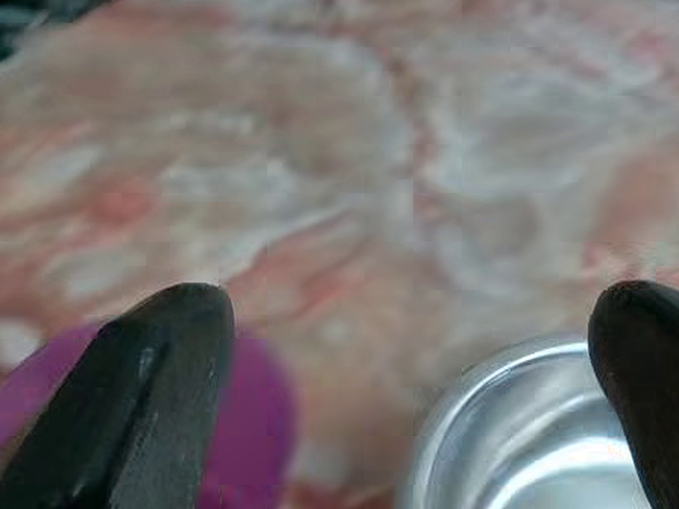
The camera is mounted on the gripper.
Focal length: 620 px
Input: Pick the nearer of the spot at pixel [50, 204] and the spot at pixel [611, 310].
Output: It looks like the spot at pixel [611, 310] is nearer.
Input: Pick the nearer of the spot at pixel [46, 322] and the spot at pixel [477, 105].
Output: It looks like the spot at pixel [46, 322] is nearer.
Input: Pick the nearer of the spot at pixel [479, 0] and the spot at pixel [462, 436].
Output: It looks like the spot at pixel [462, 436] is nearer.
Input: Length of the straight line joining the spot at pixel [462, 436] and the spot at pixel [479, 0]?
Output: Looks like 566 mm.
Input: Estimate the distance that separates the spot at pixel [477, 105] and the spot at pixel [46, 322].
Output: Approximately 331 mm.
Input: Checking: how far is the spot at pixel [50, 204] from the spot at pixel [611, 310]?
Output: roughly 310 mm
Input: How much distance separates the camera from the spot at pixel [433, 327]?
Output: About 286 mm from the camera.
